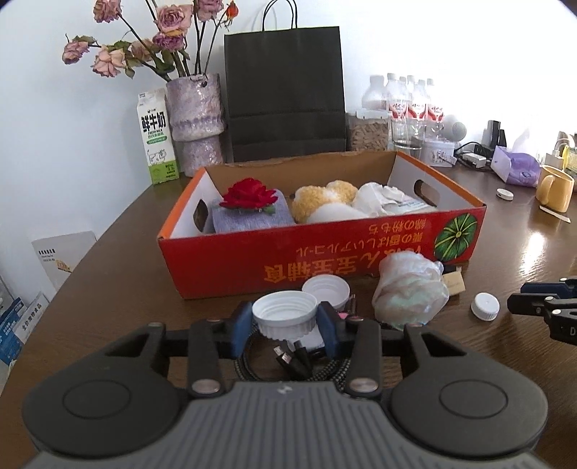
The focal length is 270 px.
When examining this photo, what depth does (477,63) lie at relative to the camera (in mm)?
536

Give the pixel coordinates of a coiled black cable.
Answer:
(289,357)

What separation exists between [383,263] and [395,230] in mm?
36

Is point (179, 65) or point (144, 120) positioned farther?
point (144, 120)

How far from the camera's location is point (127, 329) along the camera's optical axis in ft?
0.729

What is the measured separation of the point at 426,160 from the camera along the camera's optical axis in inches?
22.81

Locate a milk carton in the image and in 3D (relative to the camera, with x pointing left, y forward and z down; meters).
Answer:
[157, 137], at (0.309, 0.561, -0.249)

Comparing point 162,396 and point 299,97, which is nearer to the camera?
point 162,396

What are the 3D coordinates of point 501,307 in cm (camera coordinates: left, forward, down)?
(-21.7, 20.1, 6.6)

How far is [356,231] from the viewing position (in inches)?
8.84

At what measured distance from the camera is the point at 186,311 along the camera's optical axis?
24.3cm

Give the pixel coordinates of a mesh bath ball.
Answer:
(409,289)

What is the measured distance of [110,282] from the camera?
0.286m

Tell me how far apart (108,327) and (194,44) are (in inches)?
24.15

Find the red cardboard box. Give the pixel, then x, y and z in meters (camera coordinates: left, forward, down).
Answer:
(325, 253), at (-0.034, 0.234, 0.010)

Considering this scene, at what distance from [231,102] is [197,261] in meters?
0.440

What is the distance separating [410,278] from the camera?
18.4cm

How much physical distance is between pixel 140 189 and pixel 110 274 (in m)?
0.514

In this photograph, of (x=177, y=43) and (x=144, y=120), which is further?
(x=144, y=120)

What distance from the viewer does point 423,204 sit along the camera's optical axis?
295 mm

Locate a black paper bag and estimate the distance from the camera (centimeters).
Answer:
(285, 94), 52.3 centimeters

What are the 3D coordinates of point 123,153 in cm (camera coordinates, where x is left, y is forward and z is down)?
(48.3, 66.4, -25.9)

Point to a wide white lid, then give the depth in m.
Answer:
[285,311], 0.138 m
